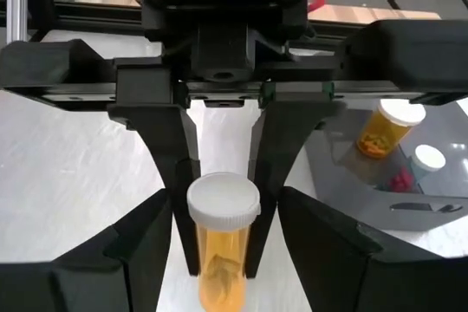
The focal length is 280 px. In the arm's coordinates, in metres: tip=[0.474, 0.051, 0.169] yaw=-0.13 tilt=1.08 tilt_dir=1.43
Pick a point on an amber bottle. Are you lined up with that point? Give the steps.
Amber bottle: at (223, 238)
Going straight down, the gripper lands at: (232, 202)
Error right in the image: about -0.004 m
Error up in the image: about -0.014 m
Image right, in the arm's axes = (cos(yaw), sin(yaw)) = (cos(-0.13), sin(-0.13)) = (0.992, -0.130)
Image up, in the arm's axes = (-sin(yaw), cos(yaw)) = (0.130, 0.992)
Move = error right * image right + error up * image up = -0.004 * (0.992, -0.130) + (-0.014) * (0.130, 0.992) = (-0.006, -0.013) m
New position = tip + move = (0.474, 0.051) + (-0.006, -0.013) = (0.468, 0.038) m
Distance to move = sqrt((-0.006)^2 + (-0.013)^2) = 0.014 m
Lined up (within 0.02 m)? 0.014 < 0.02, so yes
